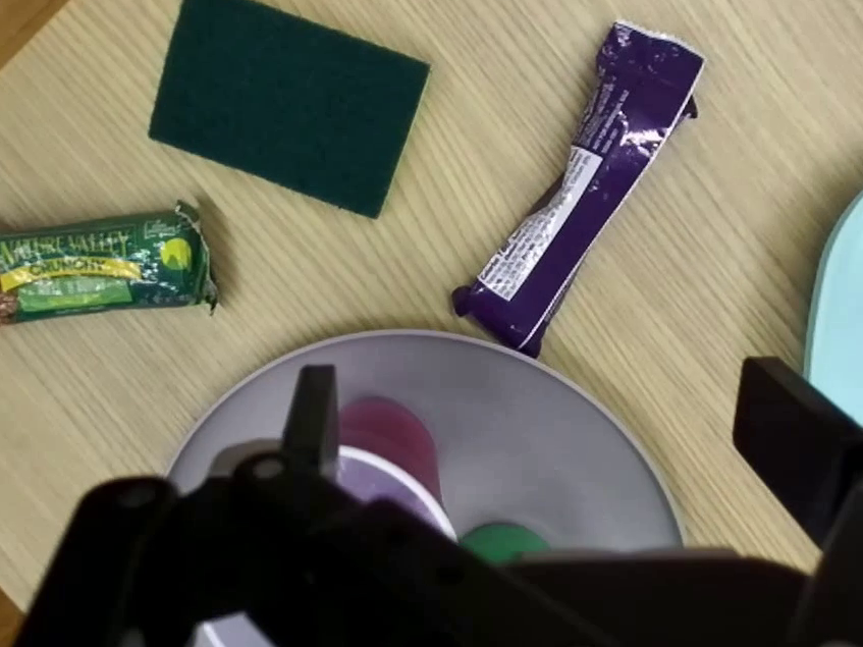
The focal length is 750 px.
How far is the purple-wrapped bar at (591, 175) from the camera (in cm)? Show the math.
True size ≈ 14.1 cm
Edges: (496, 337), (673, 38)
Size in pixels = √((673 − 496)² + (337 − 38)²) = 347 px
Distance from the camera = focal length × true size / size in pixels = 750 × 14.1 / 347 = 30.5 cm
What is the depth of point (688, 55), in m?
0.297
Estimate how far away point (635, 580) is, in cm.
9.4
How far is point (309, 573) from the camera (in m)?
0.098
